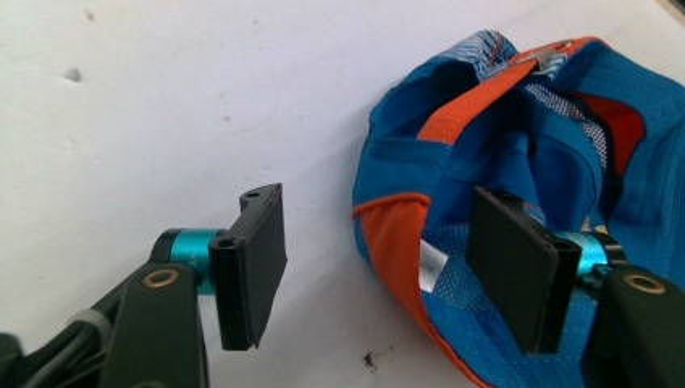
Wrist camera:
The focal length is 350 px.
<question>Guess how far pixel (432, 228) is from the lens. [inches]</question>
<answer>The scene depth at pixel (432, 228) is 6 in.</answer>
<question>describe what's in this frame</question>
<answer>A blue and orange fabric cap lies on a dirty white surface, with one of the gripper's two black fingers over it and the other over the bare surface.</answer>
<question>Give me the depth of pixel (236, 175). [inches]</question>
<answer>The scene depth at pixel (236, 175) is 6 in.</answer>
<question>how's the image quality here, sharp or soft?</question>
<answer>A bit soft and grainy</answer>
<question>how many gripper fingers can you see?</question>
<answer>Two</answer>
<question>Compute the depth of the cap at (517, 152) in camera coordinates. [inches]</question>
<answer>From the lens, the cap at (517, 152) is about 6 in away.</answer>
